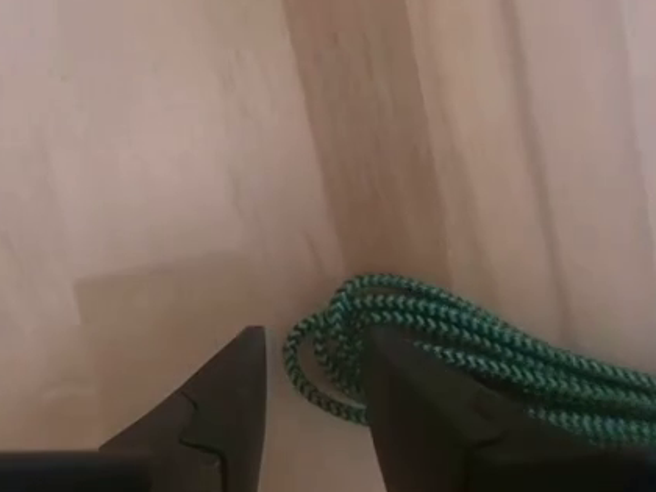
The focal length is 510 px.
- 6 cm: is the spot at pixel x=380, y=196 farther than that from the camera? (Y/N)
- Y.
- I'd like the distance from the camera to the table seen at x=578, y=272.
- Approximately 13.0 cm.
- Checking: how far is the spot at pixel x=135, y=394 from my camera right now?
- 12.7 cm or so.
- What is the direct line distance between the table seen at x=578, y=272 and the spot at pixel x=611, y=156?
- 2.8 cm
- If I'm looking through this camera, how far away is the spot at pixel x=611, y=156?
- Around 12.8 cm.
